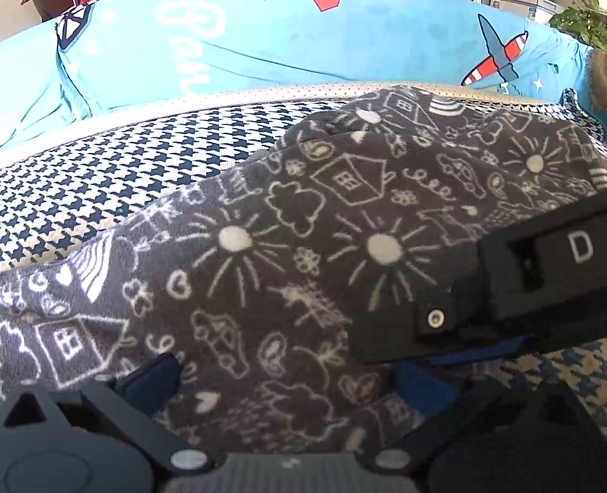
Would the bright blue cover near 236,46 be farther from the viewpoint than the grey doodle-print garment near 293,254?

Yes.

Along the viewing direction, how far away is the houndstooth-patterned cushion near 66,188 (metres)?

0.263 metres.

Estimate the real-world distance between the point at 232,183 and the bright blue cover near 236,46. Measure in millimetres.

282 millimetres.

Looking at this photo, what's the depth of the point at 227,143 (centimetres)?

30.7 centimetres.

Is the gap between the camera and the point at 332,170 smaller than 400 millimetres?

Yes.

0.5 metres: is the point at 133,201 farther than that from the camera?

No.

